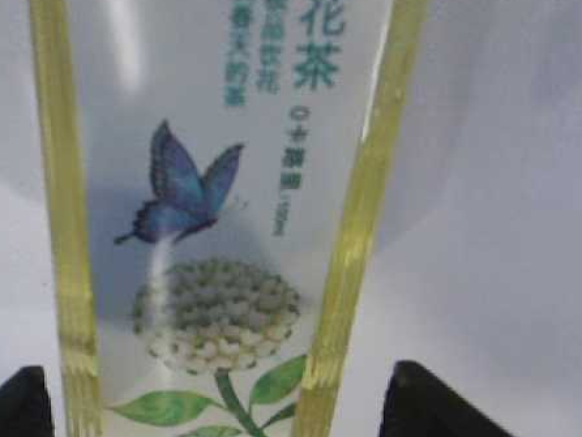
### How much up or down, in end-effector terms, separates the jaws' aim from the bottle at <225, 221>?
Up 3.6 centimeters.

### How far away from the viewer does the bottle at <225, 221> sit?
9.9 centimeters.

